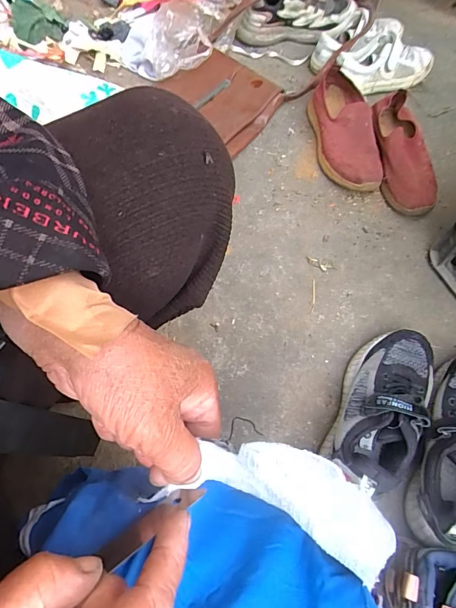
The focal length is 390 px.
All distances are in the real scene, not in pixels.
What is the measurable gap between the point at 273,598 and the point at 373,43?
2.755ft

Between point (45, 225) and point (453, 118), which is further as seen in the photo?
point (453, 118)

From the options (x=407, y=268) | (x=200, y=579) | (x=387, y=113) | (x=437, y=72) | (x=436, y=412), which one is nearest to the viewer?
(x=200, y=579)

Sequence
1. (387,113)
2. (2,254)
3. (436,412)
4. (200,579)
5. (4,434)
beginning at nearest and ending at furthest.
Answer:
(2,254) → (200,579) → (4,434) → (436,412) → (387,113)

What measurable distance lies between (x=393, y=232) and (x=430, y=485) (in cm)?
37.4

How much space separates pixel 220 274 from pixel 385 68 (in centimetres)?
49.6

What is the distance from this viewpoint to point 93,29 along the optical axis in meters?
0.83

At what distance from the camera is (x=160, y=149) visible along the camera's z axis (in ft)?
0.72

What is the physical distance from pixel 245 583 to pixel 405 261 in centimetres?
52.2

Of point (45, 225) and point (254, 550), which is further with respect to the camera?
point (254, 550)

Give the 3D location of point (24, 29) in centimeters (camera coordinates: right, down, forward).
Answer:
(-40.7, -55.0, 77.4)

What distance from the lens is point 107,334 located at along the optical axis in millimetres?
172

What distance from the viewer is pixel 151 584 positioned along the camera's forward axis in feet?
0.49

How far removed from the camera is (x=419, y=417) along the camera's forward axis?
0.43 metres

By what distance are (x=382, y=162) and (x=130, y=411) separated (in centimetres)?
61.4

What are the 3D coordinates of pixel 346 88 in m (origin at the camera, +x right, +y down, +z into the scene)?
(0.211, -0.385, 0.689)

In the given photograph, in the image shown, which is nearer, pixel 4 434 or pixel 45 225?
pixel 45 225

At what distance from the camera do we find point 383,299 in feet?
1.89

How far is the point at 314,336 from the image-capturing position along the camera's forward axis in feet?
1.82

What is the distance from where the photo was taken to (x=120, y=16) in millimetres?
856

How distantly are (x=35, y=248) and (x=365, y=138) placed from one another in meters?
0.60

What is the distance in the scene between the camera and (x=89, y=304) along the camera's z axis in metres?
0.18

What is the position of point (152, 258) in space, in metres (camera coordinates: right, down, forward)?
(-0.046, -0.028, 0.237)
